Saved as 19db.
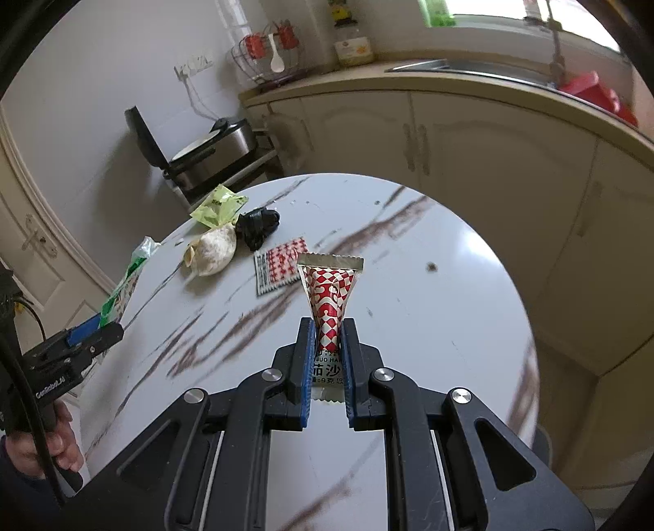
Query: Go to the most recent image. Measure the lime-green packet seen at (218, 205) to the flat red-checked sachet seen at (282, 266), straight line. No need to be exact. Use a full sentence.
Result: The lime-green packet seen at (218, 205) and the flat red-checked sachet seen at (282, 266) sit about 0.20 m from each other.
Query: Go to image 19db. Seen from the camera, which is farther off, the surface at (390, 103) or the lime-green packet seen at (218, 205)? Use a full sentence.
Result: Between the surface at (390, 103) and the lime-green packet seen at (218, 205), the one lying at greater depth is the surface at (390, 103).
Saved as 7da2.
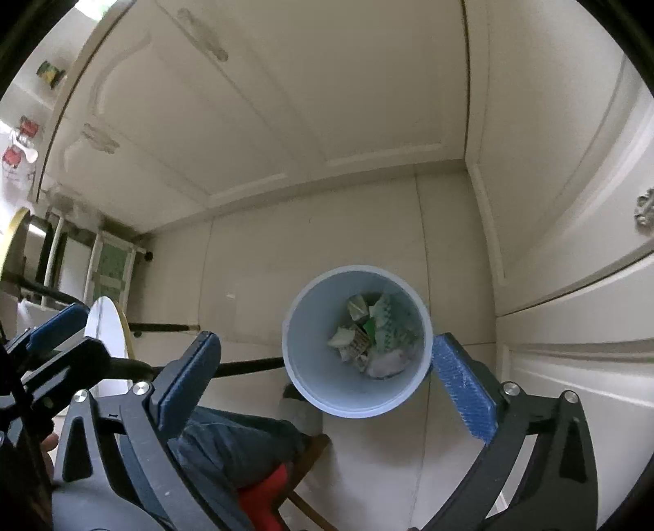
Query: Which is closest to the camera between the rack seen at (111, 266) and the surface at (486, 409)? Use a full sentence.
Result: Between the rack seen at (111, 266) and the surface at (486, 409), the one closer to the camera is the surface at (486, 409).
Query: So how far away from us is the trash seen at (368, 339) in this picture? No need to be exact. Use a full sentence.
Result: The distance between the lens and the trash seen at (368, 339) is 0.55 m.
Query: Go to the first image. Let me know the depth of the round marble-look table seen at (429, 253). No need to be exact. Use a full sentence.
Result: The round marble-look table seen at (429, 253) appears at a camera distance of 0.21 m.
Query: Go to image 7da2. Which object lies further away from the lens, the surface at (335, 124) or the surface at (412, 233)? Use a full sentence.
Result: Of the surface at (335, 124) and the surface at (412, 233), the camera is farther from the surface at (412, 233).
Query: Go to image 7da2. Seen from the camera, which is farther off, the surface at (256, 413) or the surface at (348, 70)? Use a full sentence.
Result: Between the surface at (256, 413) and the surface at (348, 70), the greater distance from the camera belongs to the surface at (256, 413).
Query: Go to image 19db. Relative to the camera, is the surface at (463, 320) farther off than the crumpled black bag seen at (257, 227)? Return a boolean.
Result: false
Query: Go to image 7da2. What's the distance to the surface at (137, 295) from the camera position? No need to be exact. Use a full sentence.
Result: From the lens, the surface at (137, 295) is about 1.05 m away.
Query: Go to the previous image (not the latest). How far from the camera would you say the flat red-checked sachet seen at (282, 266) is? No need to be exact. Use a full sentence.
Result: Measured from the camera, the flat red-checked sachet seen at (282, 266) is 0.26 m away.
